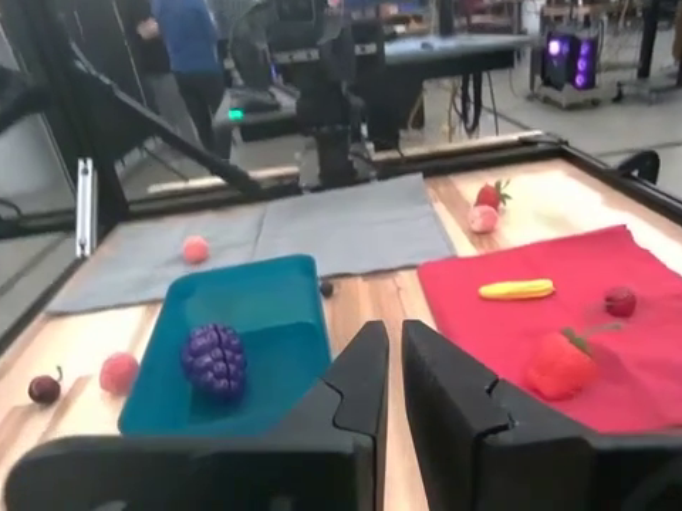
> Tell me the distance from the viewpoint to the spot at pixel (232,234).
0.63 m
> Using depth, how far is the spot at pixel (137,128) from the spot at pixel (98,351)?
0.38 m
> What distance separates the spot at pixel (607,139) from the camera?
3.26 m
